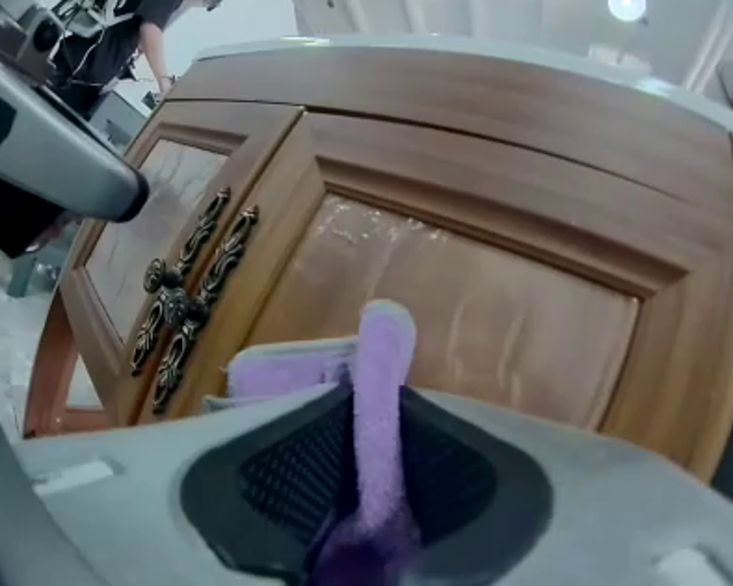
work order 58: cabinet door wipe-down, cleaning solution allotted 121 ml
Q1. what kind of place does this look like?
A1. an indoor room with bright lighting

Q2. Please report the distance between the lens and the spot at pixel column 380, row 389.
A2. roughly 3.9 in

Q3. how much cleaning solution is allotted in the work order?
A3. 121 ml

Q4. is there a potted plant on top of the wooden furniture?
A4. no, there's no potted plant there.

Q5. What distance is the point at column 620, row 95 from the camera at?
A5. roughly 4.0 in

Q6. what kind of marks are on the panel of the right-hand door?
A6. it has wet-looking, whitish streaks and smears on it.

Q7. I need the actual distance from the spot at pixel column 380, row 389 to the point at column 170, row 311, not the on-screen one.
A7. roughly 4.9 in

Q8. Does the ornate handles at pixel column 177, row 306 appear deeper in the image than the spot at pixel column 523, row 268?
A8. yes

